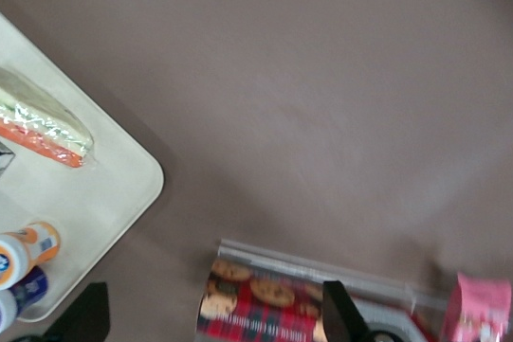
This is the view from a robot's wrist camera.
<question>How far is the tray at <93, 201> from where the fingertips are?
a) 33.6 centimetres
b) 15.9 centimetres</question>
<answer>a</answer>
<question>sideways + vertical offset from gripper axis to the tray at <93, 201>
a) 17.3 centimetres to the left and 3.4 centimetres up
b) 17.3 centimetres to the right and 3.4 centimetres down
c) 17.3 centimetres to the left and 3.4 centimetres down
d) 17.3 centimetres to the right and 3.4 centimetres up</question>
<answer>c</answer>
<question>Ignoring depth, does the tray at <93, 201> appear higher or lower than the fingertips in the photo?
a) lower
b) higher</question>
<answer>b</answer>
